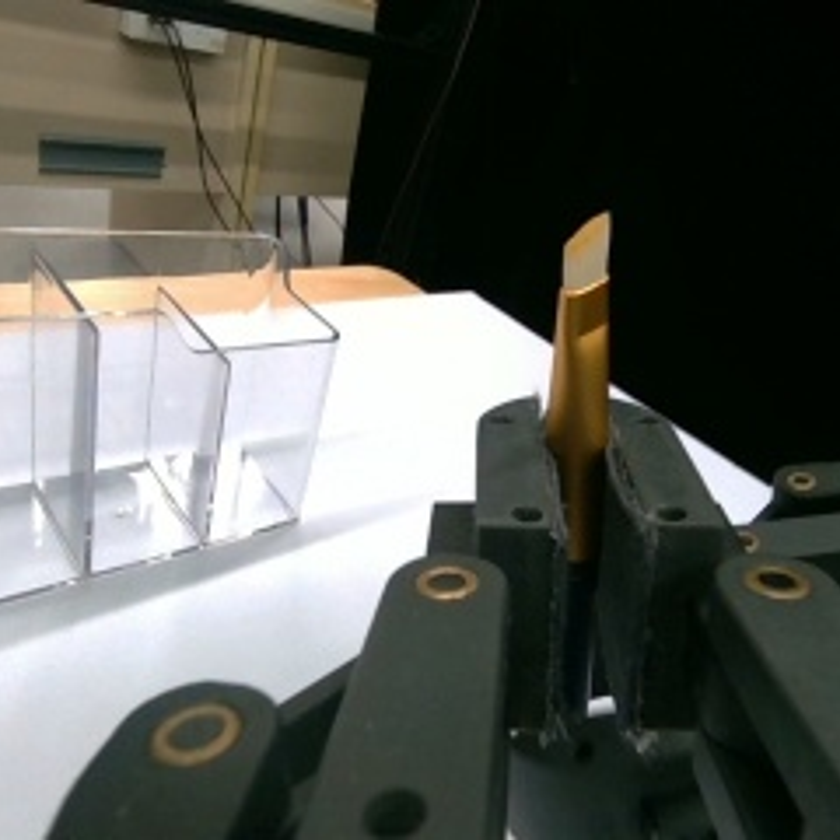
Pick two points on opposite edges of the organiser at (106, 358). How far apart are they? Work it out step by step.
Physical span ≈ 11.3 cm
Edges: (93, 233), (133, 563)
Span in the image = √((133 - 93)² + (563 - 233)²) = 332 px
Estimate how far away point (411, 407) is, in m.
0.416
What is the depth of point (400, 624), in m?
0.064
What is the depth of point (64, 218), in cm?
195.8
